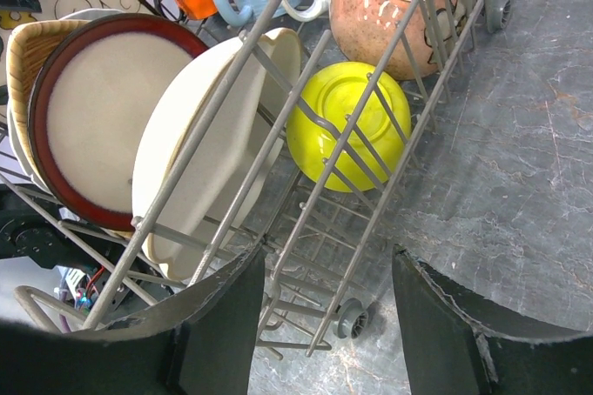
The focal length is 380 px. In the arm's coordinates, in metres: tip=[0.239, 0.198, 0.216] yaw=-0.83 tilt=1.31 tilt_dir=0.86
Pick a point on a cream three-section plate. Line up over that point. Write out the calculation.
Cream three-section plate: pixel (212, 180)
Where the gripper would land: (433, 314)
Gap right in the image ≈ -0.119 m
Gap up in the image ≈ 0.083 m
Image right, in the arm's axes = (cos(yaw), sin(yaw)) = (cos(-0.83), sin(-0.83)) = (0.675, -0.738)
Image up, in the arm's axes = (-sin(yaw), cos(yaw)) = (0.738, 0.675)
Move = gap right × image right + gap up × image up = -0.119 × (0.675, -0.738) + 0.083 × (0.738, 0.675) = (-0.019, 0.144) m
Target = tip + move = (0.239, 0.198) + (-0.019, 0.144) = (0.220, 0.342) m
Distance to move = √((-0.019)² + 0.144²) = 0.145 m
Lined up already (within 0.02 m)? 0.145 ≥ 0.02, so no
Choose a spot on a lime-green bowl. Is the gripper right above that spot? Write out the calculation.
Lime-green bowl: pixel (334, 87)
Where the gripper would land: (433, 314)
Gap right in the image ≈ -0.034 m
Gap up in the image ≈ 0.160 m
Image right, in the arm's axes = (cos(yaw), sin(yaw)) = (cos(-0.83), sin(-0.83)) = (0.675, -0.738)
Image up, in the arm's axes = (-sin(yaw), cos(yaw)) = (0.738, 0.675)
Move = gap right × image right + gap up × image up = -0.034 × (0.675, -0.738) + 0.160 × (0.738, 0.675) = (0.095, 0.133) m
Target = tip + move = (0.239, 0.198) + (0.095, 0.133) = (0.334, 0.331) m
Distance to move = √(0.095² + 0.133²) = 0.163 m
Lined up (within 0.02 m)? 0.163 ≥ 0.02, so no
